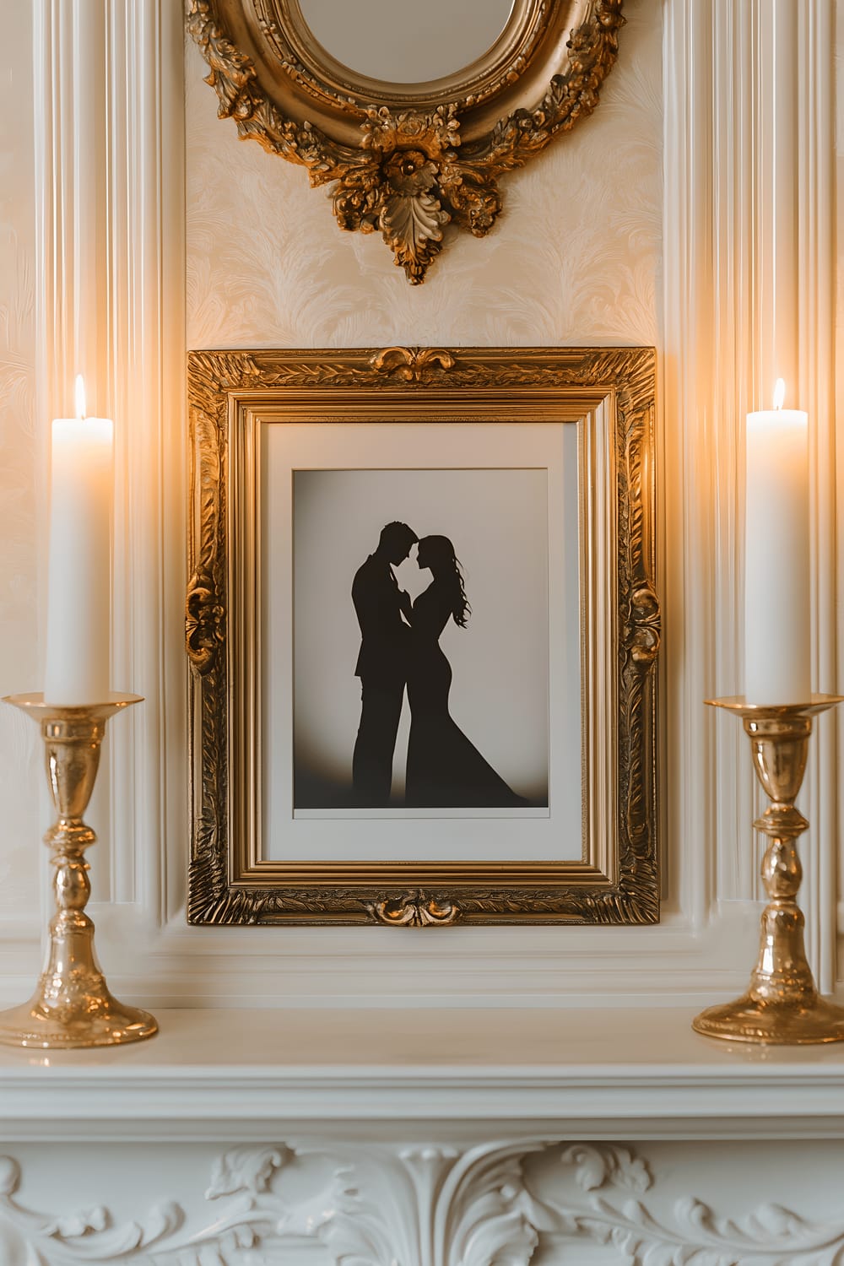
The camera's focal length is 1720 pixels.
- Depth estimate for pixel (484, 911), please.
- approx. 1.40 meters
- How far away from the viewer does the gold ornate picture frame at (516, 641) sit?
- approx. 1.41 meters
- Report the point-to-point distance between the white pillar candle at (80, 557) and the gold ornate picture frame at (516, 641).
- approx. 0.36 meters
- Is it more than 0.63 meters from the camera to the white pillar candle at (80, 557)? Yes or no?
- yes
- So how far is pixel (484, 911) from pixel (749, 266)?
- approx. 0.57 meters
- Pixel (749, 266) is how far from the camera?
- approx. 1.41 meters
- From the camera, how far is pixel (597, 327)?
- approx. 1.42 meters
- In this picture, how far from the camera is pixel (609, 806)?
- approx. 1.40 meters
